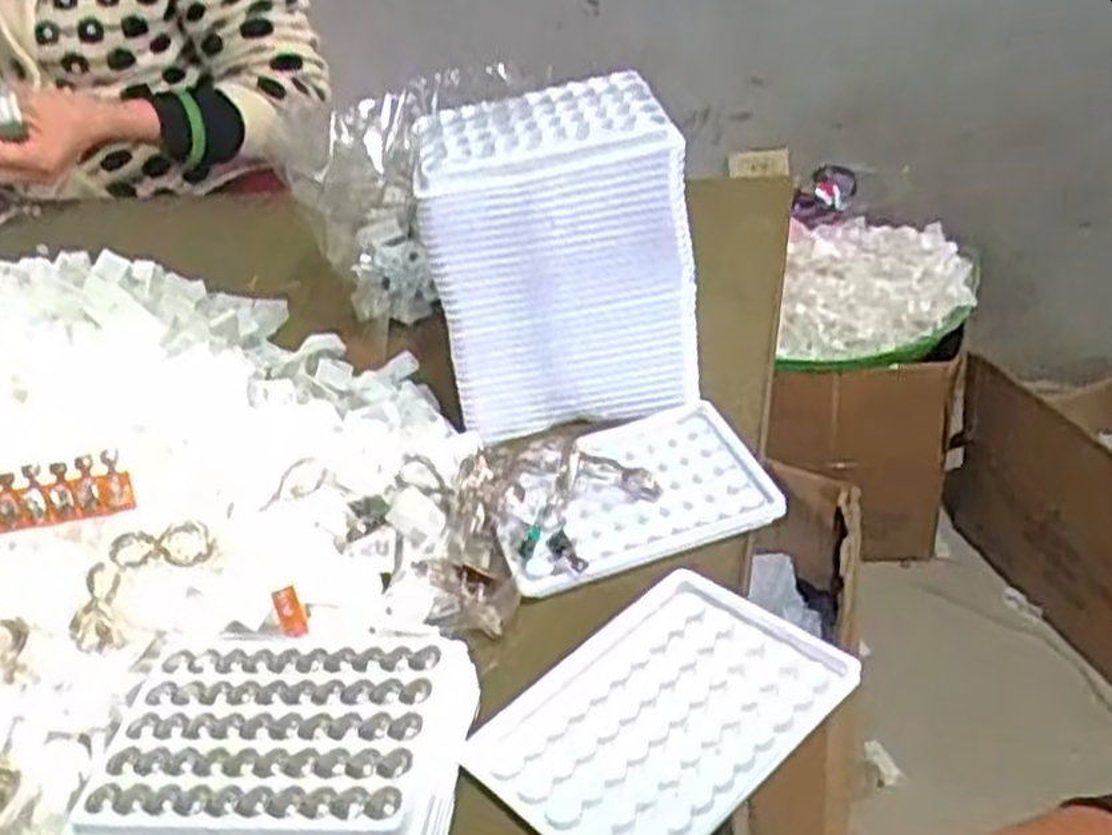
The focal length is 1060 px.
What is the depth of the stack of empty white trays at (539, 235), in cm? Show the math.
Edge pixels: (537, 90), (610, 420)
Real size ≈ 18.3 cm
Apparent size = √((610 − 537)² + (420 − 90)²) = 338 px
Depth = focal length × real size / apparent size = 1060 × 18.3 / 338 = 57.4 cm
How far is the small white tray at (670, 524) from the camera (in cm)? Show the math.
Edge pixels: (509, 564), (771, 479)
Real size ≈ 13.6 cm
Apparent size = √((771 − 509)² + (564 − 479)²) = 275 px
Depth = focal length × real size / apparent size = 1060 × 13.6 / 275 = 52.4 cm
